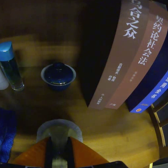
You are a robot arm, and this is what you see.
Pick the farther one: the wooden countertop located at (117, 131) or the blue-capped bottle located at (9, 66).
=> Comparing the blue-capped bottle located at (9, 66) and the wooden countertop located at (117, 131), the more distant object is the wooden countertop.
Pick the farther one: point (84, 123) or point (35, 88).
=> Comparing point (35, 88) and point (84, 123), the more distant object is point (35, 88).
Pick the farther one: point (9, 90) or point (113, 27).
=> Comparing point (113, 27) and point (9, 90), the more distant object is point (9, 90).
